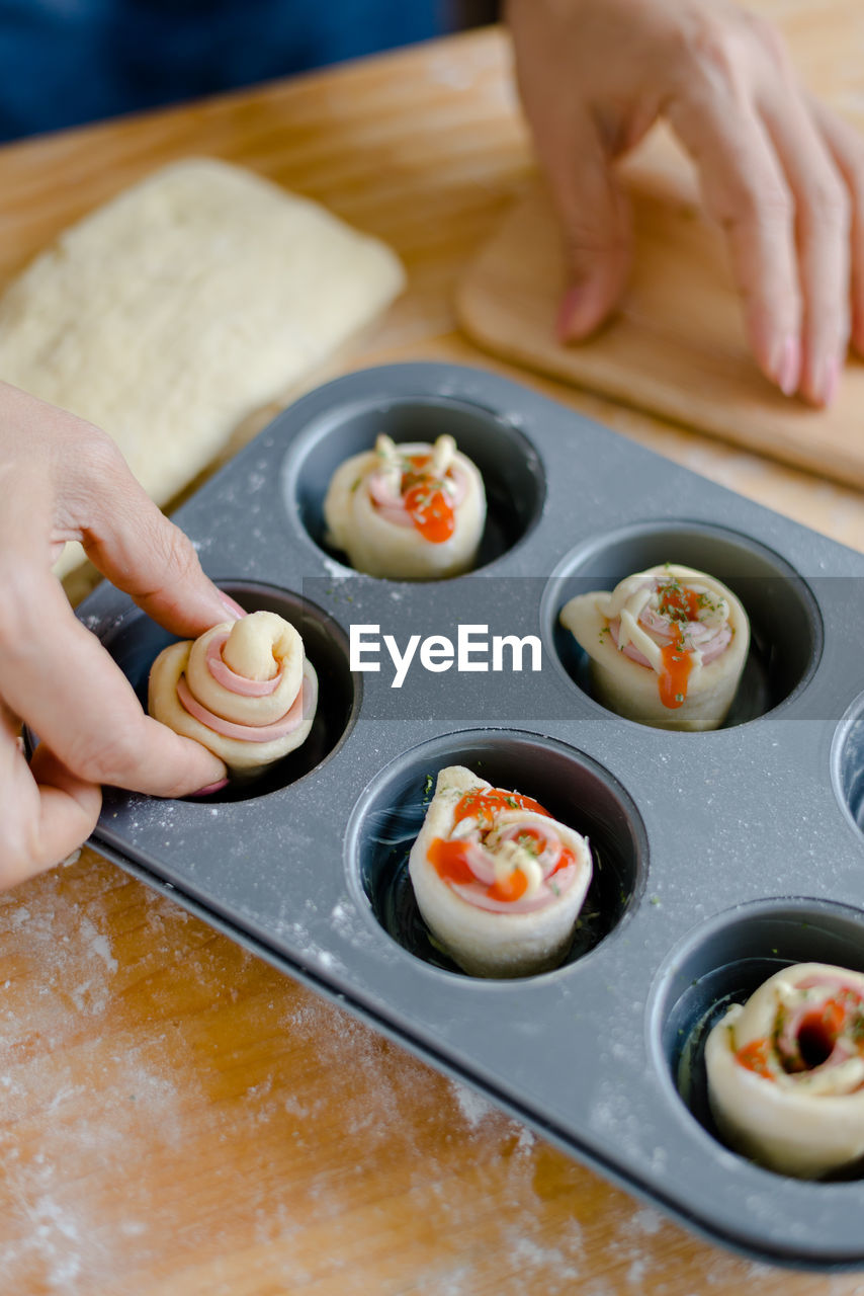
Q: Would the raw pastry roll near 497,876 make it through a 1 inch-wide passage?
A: Nope.
